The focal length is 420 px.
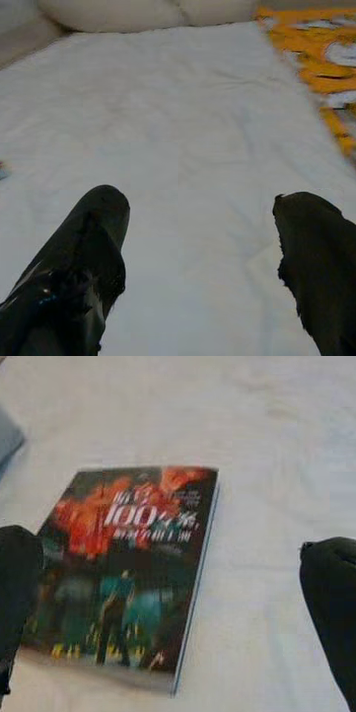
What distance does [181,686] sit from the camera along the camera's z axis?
251 mm

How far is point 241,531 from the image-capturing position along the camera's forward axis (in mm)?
339

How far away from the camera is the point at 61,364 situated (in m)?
0.649

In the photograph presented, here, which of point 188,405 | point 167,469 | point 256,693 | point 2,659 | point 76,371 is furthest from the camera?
point 76,371

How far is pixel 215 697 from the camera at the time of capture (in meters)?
0.245

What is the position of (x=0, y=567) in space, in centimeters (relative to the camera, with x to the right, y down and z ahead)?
(-3.4, 0.6, 7.6)

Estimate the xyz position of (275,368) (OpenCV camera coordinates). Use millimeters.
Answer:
(128, -220, 557)

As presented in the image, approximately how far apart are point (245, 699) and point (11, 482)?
31.0 cm

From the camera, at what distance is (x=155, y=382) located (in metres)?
0.560

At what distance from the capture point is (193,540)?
0.319 m

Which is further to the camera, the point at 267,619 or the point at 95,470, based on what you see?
the point at 95,470

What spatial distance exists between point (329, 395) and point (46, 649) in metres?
0.416

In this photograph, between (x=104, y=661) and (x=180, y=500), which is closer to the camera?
(x=104, y=661)

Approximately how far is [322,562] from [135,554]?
230mm

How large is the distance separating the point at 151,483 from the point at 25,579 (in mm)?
289

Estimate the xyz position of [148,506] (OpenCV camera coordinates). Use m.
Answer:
(-0.026, -0.023, 0.352)

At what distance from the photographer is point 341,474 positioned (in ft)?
1.252

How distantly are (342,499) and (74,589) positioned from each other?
0.230 m

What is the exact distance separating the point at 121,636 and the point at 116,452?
23.2 cm

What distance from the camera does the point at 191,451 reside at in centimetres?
42.7

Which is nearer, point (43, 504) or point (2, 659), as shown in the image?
point (2, 659)

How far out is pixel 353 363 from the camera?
0.546m

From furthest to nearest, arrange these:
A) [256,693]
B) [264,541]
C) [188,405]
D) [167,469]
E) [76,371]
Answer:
1. [76,371]
2. [188,405]
3. [167,469]
4. [264,541]
5. [256,693]
